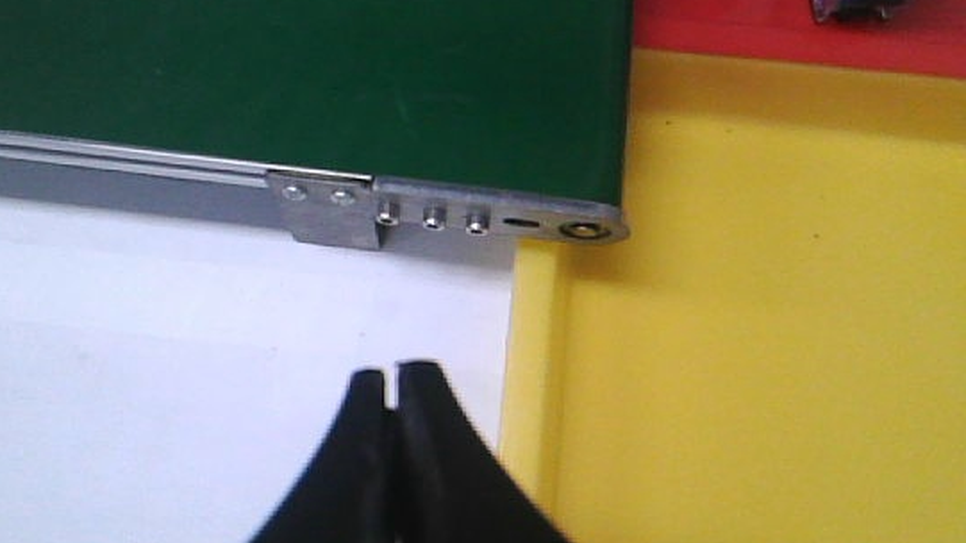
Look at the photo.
Input: Measured only along the gripper's pointing direction, how far away from the fingertips is the yellow tray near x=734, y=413? I need it in mm. No need to be exact. Digits only.
Output: 164
Input: Would lining up on the yellow tray mean heading right? Yes or no?
Output: yes
